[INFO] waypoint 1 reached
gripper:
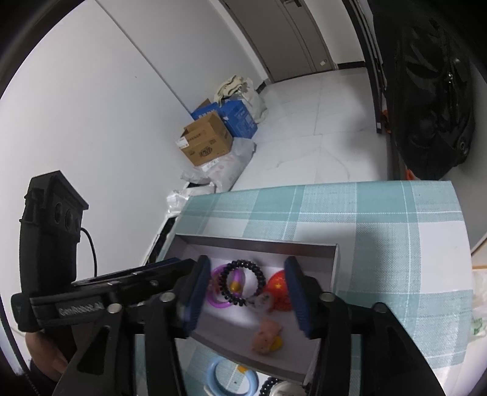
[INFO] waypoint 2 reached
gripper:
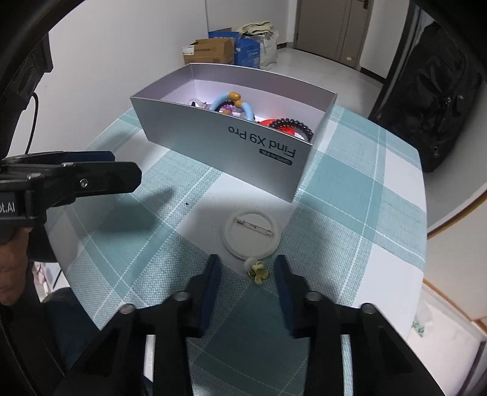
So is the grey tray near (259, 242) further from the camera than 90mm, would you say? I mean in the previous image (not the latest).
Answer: Yep.
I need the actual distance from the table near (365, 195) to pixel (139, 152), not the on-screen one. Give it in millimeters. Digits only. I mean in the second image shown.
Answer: 242
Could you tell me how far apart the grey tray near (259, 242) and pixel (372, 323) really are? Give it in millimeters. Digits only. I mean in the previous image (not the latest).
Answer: 109
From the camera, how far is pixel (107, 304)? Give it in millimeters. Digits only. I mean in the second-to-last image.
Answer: 71
